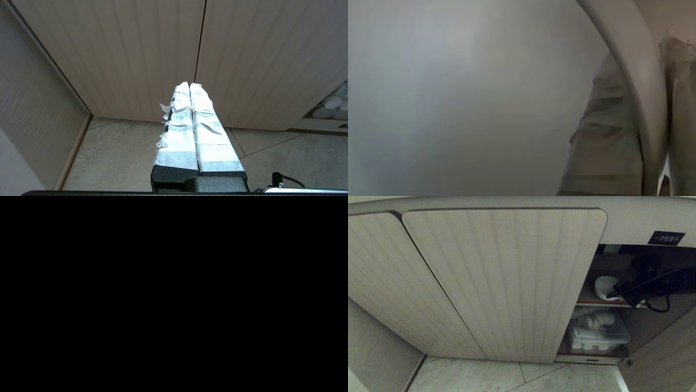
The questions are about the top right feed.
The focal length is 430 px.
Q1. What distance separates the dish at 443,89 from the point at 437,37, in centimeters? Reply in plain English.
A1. roughly 2.0 cm

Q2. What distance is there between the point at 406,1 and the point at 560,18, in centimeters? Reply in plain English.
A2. That's roughly 5.3 cm.

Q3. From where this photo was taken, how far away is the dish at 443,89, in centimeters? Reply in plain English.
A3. About 17.0 cm.

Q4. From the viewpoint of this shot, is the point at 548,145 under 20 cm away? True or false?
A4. True

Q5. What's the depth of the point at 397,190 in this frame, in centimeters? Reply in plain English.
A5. Approximately 16.6 cm.

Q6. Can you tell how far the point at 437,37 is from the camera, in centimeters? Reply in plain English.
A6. Estimated at 16.6 cm.

